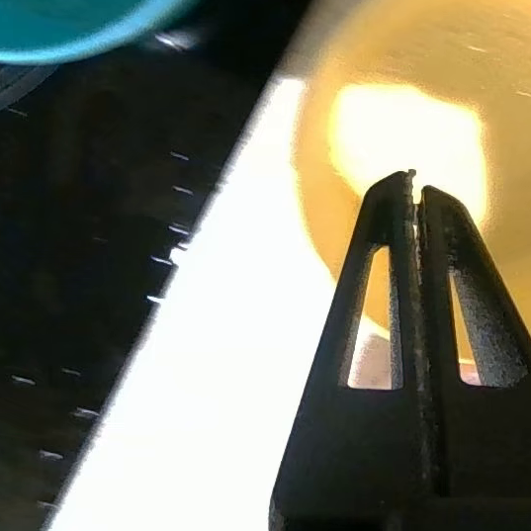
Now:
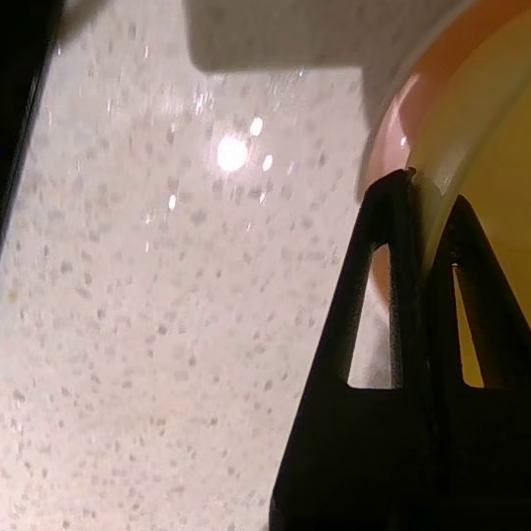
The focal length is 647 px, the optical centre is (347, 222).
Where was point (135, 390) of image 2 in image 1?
out of view
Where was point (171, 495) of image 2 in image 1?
out of view
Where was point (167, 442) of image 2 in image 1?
out of view
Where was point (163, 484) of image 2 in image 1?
out of view
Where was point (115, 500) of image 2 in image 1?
out of view
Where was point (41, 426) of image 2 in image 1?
out of view
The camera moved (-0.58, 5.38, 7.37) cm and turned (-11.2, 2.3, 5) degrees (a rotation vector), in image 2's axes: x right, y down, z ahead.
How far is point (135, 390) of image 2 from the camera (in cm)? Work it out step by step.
Same point in image 1: out of view, so can't triangulate
Estimated depth ≈ 22.2 cm
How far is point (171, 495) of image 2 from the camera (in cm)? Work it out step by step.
Same point in image 1: out of view, so can't triangulate
Estimated depth ≈ 24.7 cm
